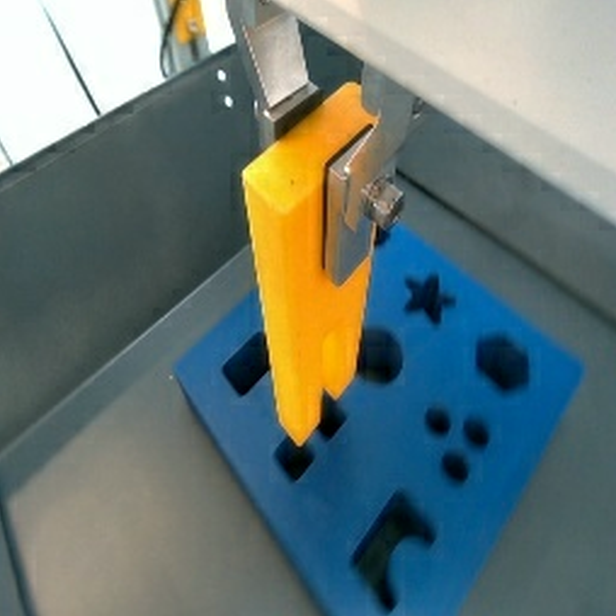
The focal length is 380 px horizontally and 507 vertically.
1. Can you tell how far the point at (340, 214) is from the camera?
about 12.4 cm
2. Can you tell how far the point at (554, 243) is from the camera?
about 39.2 cm
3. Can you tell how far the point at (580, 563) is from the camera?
about 27.2 cm
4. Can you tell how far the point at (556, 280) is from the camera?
about 39.2 cm
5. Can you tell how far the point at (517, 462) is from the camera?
about 25.7 cm
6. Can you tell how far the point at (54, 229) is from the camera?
about 30.4 cm
